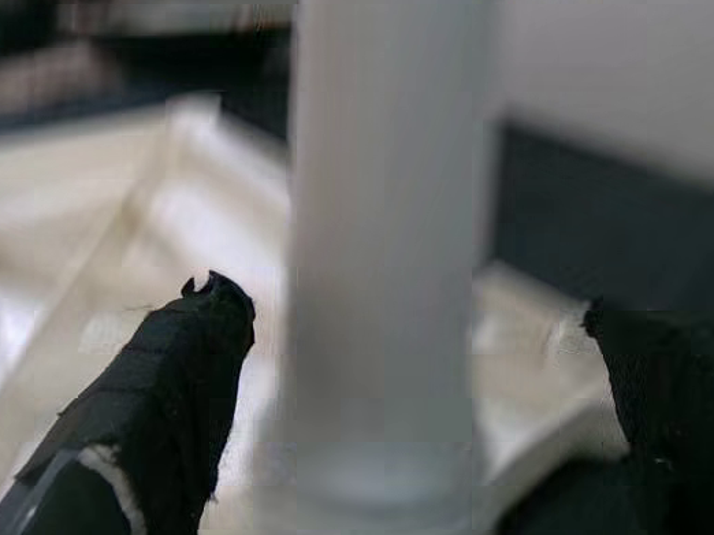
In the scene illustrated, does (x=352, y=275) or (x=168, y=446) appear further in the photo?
(x=352, y=275)

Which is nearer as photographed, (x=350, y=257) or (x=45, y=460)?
(x=45, y=460)

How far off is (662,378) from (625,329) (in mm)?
13

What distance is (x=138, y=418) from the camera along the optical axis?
0.063 meters

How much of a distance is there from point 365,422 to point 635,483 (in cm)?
4.3

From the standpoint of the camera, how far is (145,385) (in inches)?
2.62

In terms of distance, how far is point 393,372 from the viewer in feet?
0.318

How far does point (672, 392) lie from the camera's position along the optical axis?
7.5 cm

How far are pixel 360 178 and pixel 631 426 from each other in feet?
0.191

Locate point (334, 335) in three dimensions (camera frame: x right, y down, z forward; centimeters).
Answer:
(-0.4, 1.2, 9.7)

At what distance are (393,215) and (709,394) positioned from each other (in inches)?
2.04

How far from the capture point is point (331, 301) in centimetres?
9.7

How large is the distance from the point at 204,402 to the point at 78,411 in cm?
1.8

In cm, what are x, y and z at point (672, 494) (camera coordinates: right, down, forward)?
(4.3, 3.1, 7.4)

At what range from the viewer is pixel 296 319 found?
102 millimetres

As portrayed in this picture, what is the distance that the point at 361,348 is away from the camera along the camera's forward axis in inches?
3.79

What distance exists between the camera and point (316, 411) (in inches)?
3.92

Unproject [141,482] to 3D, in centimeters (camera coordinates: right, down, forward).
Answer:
(-2.4, 2.4, 6.4)

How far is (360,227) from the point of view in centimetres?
9.4

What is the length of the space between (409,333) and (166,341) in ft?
0.132

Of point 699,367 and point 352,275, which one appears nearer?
point 699,367
